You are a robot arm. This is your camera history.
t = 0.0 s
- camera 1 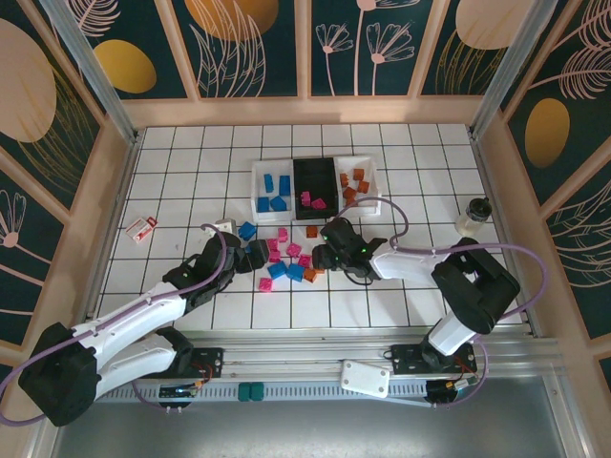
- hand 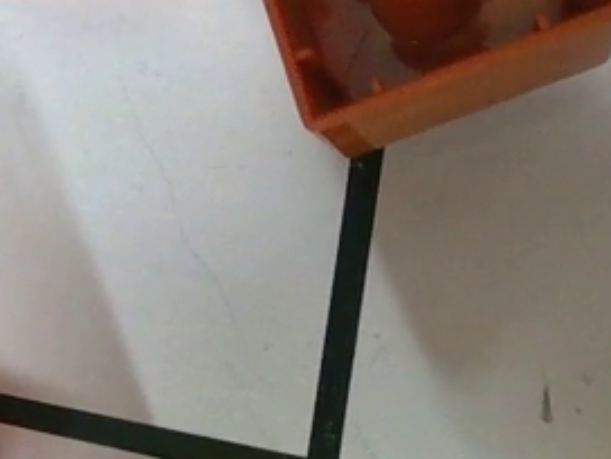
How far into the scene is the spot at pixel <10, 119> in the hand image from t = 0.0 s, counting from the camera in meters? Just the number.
0.121
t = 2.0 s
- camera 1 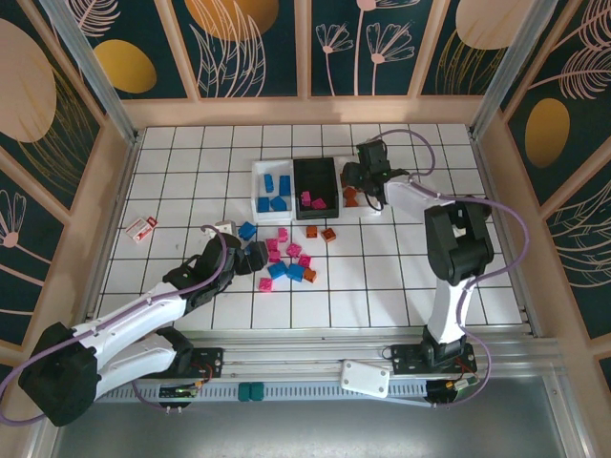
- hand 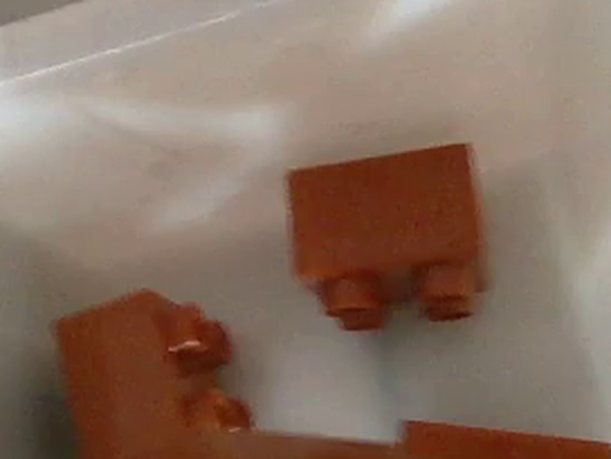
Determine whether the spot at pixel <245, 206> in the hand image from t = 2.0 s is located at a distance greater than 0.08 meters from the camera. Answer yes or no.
yes
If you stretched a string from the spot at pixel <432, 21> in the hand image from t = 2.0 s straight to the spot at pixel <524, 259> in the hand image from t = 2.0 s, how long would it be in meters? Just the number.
0.066
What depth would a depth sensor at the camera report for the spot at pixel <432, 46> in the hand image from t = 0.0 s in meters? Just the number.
0.102
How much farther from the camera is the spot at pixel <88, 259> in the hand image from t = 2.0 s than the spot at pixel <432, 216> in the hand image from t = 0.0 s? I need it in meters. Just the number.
0.060
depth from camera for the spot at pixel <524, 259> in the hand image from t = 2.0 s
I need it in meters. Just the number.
0.171
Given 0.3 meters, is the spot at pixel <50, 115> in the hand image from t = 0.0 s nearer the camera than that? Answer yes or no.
yes
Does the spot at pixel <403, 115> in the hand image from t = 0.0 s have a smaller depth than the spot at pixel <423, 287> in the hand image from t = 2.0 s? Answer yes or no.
yes
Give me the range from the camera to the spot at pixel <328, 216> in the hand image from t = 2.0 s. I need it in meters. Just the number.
0.150
